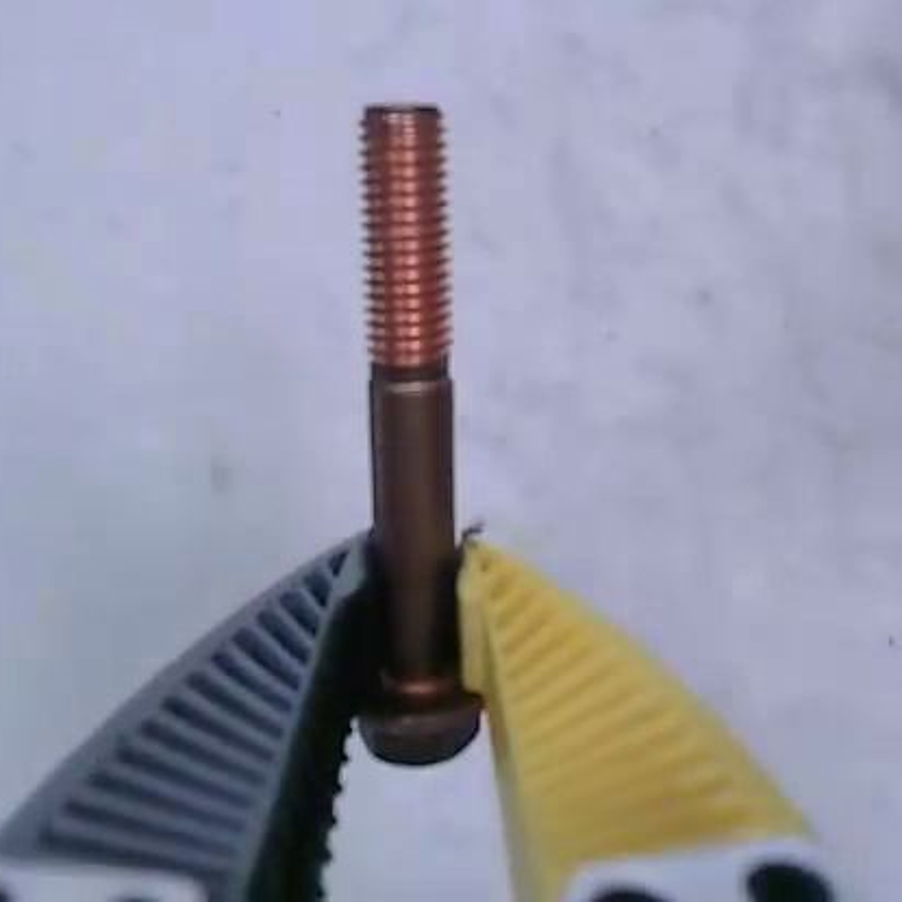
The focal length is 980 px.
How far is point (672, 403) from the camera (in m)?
0.212
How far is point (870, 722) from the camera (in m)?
0.224
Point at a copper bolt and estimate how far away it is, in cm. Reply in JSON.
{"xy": [405, 361], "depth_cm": 10.8}
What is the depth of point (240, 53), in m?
0.208
